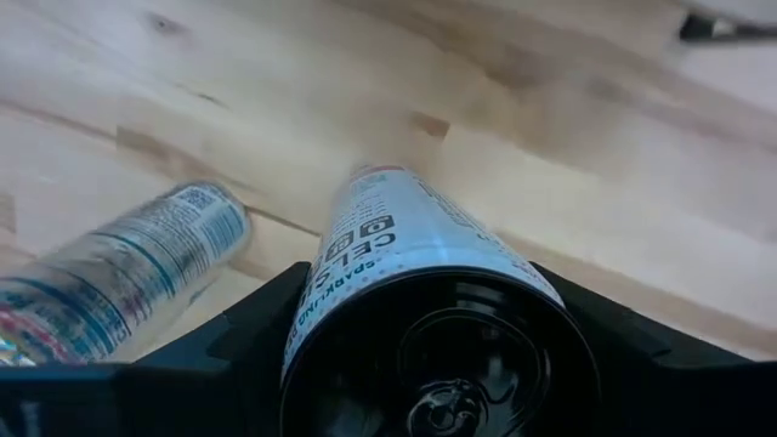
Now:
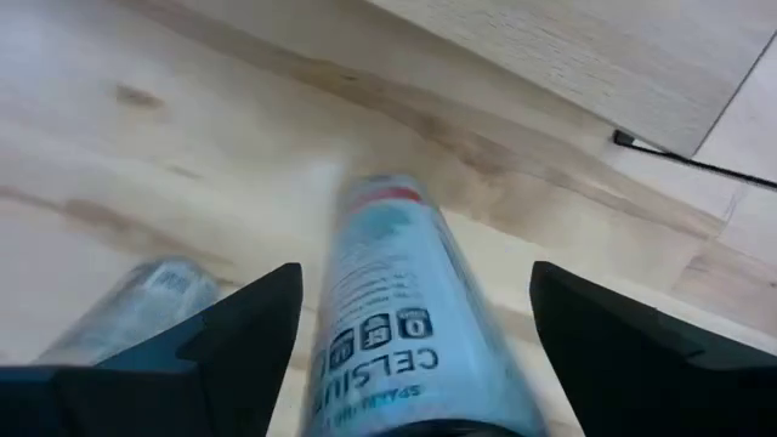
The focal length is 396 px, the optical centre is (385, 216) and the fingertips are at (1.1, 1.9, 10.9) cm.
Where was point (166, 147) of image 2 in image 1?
[194, 74]
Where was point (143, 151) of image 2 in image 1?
[175, 78]
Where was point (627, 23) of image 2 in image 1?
out of view
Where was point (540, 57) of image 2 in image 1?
out of view
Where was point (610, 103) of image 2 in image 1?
out of view
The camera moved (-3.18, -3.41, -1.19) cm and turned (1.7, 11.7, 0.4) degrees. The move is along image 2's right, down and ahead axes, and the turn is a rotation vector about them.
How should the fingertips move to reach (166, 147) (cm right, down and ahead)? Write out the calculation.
In image 1: (194, 74)
Lens distortion: small
With the camera's turn undone = (194, 74) rotated by (-1.7, -11.7, -0.4) degrees = (84, 71)
Parallax in x = 84 − 166 = -82 px
Pixels from centre = 84 − 385 = -301 px
Depth = (focal length × move right − pixels from centre × move ahead) / parallax = (396 × (-3.18) − (-301) × (-1.19)) / (-82) = (-1259.28 − 358.19) / (-82) = -1617.47 / (-82) = 19.7 cm
Right of the camera = (x − centre x) × depth / focal length = (166 − 385) × 19.7 / 396 = -10.9 cm
Down from the camera = (y − centre y) × depth / focal length = (147 − 216) × 19.7 / 396 = -3.4 cm
From the fingertips = (right, down, depth) − fingertips = (-10.9, -3.4, 19.7) − (1.1, 1.9, 10.9) = (-12.0, -5.3, 8.8) cm
If I closed now, would that point be between the fingertips? no
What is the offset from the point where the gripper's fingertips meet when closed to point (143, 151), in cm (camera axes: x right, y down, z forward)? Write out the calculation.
In image 1: (175, 78)
Lens distortion: small
With the camera's turn undone = (175, 78) rotated by (-1.7, -11.7, -0.4) degrees = (59, 74)
Parallax in x = 59 − 143 = -84 px
Pixels from centre = 59 − 385 = -326 px
Depth = (focal length × move right − pixels from centre × move ahead) / parallax = (396 × (-3.18) − (-326) × (-1.19)) / (-84) = (-1259.28 − 387.94) / (-84) = -1647.22 / (-84) = 19.6 cm
Right of the camera = (x − centre x) × depth / focal length = (143 − 385) × 19.6 / 396 = -12.0 cm
Down from the camera = (y − centre y) × depth / focal length = (151 − 216) × 19.6 / 396 = -3.2 cm
From the fingertips = (right, down, depth) − fingertips = (-12.0, -3.2, 19.6) − (1.1, 1.9, 10.9) = (-13.1, -5.1, 8.7) cm
If I closed now, would that point be between the fingertips? no
